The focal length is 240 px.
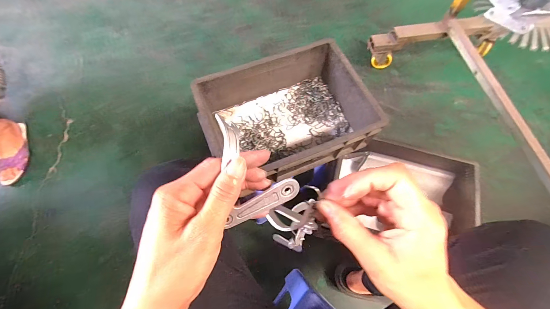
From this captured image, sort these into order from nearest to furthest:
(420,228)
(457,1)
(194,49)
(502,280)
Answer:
(420,228) < (502,280) < (457,1) < (194,49)

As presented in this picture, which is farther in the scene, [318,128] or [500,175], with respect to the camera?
[500,175]

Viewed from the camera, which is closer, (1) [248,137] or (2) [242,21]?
(1) [248,137]

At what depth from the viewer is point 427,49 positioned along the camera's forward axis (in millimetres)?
1025

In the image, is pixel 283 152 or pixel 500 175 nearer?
pixel 283 152

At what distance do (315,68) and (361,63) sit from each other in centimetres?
57.6

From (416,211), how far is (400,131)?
88.6 cm

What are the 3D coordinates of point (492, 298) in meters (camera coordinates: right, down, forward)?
(0.388, 0.257, 0.429)

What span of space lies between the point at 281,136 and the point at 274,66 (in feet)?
0.528

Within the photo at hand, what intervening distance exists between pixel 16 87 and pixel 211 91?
938mm

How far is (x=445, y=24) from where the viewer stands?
0.870m

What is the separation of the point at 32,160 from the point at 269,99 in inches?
33.18

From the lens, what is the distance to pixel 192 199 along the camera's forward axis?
0.172 metres

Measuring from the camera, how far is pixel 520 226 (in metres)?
0.394

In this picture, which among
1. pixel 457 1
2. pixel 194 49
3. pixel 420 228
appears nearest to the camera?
pixel 420 228

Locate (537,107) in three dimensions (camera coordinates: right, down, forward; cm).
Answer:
(103.0, -18.5, 94.3)

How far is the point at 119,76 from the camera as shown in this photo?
949 mm

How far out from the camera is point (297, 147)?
0.573 metres

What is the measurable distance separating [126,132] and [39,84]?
42.8 centimetres

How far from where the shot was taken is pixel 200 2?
45.14 inches

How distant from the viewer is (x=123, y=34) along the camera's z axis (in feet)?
3.472

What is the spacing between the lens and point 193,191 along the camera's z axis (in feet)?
0.564

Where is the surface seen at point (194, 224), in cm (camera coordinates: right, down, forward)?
(-5.1, 4.5, 15.4)
